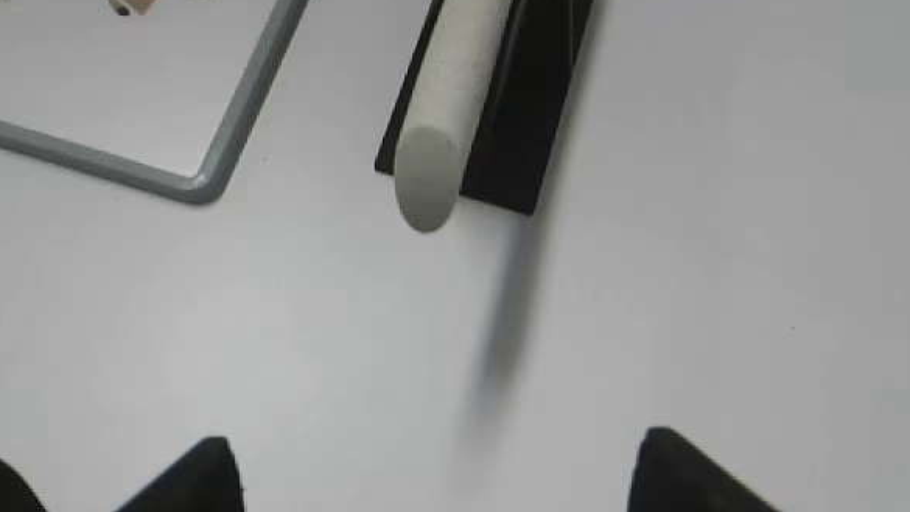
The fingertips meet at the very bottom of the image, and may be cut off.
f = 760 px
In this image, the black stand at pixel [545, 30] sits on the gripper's right.
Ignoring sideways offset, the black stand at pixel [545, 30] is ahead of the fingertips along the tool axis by 27 centimeters.
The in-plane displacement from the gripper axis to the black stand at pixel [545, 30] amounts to 5 centimeters right and 6 centimeters up.
